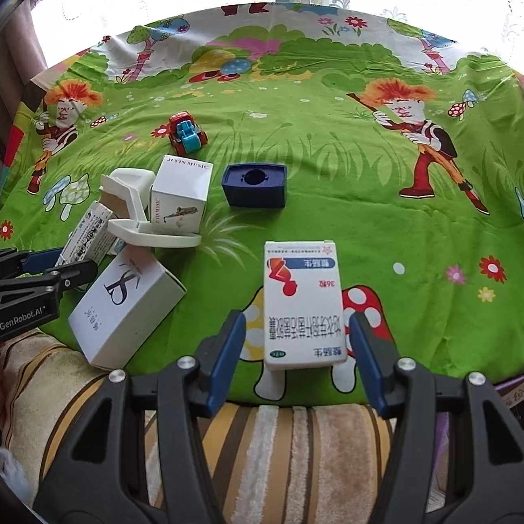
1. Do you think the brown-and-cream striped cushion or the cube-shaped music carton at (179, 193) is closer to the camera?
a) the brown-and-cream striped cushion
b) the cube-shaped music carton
a)
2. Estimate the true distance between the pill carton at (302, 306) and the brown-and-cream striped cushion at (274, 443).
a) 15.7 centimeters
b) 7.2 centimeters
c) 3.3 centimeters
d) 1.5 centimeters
b)
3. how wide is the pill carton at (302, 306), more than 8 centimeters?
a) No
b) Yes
a)
